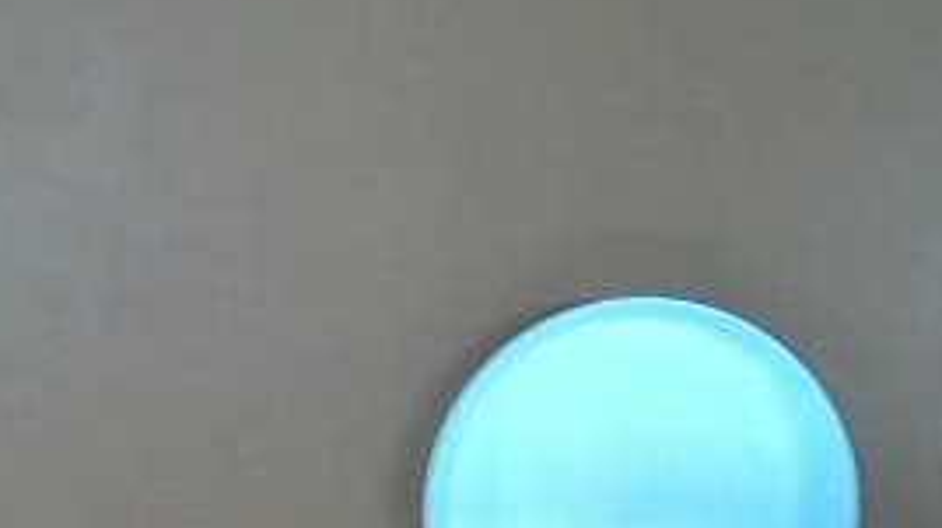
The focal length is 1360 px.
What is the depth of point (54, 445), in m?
0.60
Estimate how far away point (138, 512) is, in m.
0.61
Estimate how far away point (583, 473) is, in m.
0.60
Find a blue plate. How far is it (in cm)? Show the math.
Position in the image: (642, 466)
Opposite edges: (425, 510), (856, 510)
Apparent span = 856 - 425 = 431 px
Actual span ≈ 18.6 cm
Depth = focal length · actual span / apparent span = 1360 · 18.6 / 431 = 58.7 cm
